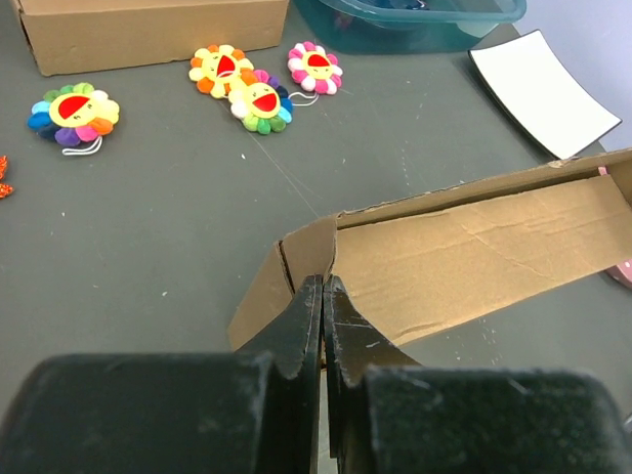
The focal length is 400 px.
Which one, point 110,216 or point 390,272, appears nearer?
point 390,272

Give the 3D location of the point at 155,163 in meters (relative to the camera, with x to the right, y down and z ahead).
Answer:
(-0.151, -0.069, 0.376)

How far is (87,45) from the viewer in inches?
14.60

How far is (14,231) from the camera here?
12.33 inches

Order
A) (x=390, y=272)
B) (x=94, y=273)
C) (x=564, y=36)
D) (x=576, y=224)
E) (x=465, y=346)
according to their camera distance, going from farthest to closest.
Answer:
(x=564, y=36)
(x=465, y=346)
(x=94, y=273)
(x=576, y=224)
(x=390, y=272)

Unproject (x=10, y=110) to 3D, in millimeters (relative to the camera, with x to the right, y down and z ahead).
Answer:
(-270, -112, 353)

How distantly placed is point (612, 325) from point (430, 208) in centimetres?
42.1

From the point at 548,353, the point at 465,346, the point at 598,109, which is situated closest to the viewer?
the point at 465,346

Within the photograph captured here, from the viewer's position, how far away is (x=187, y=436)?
0.030 meters

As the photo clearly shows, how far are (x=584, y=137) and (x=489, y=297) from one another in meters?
0.545

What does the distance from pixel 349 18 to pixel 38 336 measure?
45.1 cm

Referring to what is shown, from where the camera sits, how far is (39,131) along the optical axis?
1.120 ft

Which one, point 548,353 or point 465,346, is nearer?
point 465,346

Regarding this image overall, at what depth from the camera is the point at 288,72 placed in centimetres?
47.9

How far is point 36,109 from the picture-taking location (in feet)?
1.151

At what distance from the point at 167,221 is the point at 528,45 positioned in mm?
651

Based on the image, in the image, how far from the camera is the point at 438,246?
0.206m

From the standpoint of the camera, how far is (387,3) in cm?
57.7

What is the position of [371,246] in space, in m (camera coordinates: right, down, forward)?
(0.027, 0.004, 0.194)

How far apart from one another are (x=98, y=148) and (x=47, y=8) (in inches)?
4.71

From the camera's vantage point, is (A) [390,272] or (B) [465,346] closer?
(A) [390,272]

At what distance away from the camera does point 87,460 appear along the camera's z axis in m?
0.029

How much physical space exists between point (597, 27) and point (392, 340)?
2.488 feet
